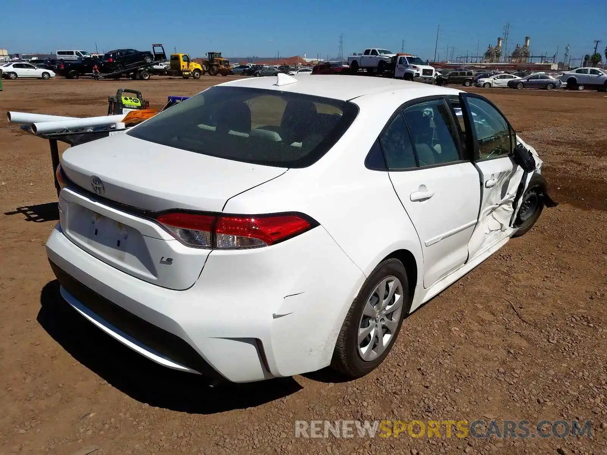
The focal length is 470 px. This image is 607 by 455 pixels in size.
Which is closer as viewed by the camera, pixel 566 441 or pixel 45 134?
pixel 566 441

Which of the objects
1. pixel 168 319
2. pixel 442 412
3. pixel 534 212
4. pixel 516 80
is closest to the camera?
pixel 168 319

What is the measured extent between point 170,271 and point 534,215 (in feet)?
15.0

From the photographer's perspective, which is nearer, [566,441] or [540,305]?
[566,441]

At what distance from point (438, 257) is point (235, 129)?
5.27ft

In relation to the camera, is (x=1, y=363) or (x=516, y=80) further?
(x=516, y=80)

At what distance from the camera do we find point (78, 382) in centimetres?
272

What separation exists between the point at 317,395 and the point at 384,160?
4.66 ft

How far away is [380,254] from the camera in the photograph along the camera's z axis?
2527mm

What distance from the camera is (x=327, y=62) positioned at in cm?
4447

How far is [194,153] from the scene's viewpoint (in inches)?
100

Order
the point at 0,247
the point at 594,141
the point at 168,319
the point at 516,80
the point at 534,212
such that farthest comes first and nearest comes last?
1. the point at 516,80
2. the point at 594,141
3. the point at 534,212
4. the point at 0,247
5. the point at 168,319

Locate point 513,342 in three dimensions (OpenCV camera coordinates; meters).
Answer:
(1.47, 0.80, 3.29)

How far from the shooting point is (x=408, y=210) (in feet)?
9.13

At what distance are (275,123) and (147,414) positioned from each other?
1851 millimetres

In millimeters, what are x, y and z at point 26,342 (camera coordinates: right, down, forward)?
(-1799, 750, 3051)

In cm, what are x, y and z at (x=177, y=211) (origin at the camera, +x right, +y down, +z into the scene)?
(-56, -7, 208)

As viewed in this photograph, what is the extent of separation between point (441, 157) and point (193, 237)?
194cm

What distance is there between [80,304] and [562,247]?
4632 millimetres

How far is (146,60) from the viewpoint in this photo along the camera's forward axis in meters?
36.5

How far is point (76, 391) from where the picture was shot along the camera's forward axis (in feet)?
8.69

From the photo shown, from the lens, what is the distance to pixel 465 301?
12.6 feet

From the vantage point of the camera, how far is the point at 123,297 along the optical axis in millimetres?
2258
